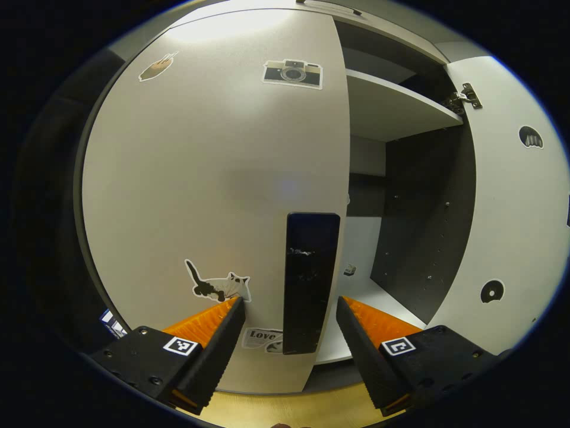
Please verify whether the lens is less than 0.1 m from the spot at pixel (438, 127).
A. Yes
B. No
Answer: B.
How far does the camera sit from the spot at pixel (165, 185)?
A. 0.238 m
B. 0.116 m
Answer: B.
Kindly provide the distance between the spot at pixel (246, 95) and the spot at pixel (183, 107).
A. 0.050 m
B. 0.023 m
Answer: A.
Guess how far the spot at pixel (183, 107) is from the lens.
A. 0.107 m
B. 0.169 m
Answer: A.
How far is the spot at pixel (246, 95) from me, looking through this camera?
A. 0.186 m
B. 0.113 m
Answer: B.
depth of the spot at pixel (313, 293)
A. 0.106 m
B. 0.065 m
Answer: A.
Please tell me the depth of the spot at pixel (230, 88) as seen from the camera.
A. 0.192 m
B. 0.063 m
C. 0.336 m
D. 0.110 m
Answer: D.
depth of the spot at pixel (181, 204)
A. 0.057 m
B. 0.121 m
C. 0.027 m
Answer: B.
